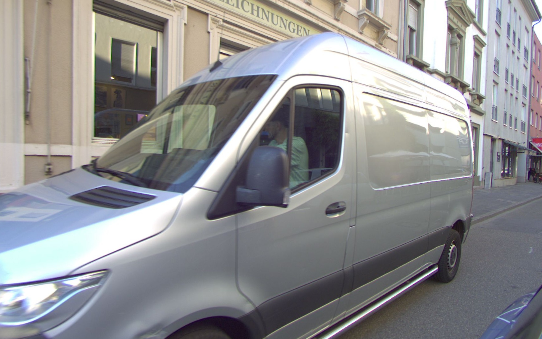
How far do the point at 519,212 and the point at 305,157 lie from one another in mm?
11606

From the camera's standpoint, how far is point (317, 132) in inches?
91.8

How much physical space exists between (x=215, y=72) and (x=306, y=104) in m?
0.77

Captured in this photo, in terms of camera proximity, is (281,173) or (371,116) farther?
(371,116)

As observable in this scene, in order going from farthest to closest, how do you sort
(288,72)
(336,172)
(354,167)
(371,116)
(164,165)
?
(371,116) > (354,167) > (336,172) > (288,72) > (164,165)

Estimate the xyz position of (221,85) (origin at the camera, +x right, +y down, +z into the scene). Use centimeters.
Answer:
(-32, -52, 196)

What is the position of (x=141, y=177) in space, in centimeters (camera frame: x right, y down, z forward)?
(-73, 4, 172)

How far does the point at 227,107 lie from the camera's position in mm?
1706

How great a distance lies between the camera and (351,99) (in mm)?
2344

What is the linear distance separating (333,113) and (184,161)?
1.31 m

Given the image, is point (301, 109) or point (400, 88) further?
point (400, 88)

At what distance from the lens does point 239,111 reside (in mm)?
1785

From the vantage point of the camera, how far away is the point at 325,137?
227 cm

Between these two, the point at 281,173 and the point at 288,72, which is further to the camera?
the point at 281,173

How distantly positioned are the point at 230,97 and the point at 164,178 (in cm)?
56

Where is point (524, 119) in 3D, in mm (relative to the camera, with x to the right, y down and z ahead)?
(20362, -3915, 25229)

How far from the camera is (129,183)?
68.3 inches

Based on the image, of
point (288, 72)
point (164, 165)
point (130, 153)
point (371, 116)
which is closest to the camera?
point (164, 165)

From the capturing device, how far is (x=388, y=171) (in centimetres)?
275

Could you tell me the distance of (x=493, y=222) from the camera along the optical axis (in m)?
8.65

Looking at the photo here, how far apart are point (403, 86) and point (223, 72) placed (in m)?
1.81

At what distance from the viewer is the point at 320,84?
2.07m

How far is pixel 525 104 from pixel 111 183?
33.0 m
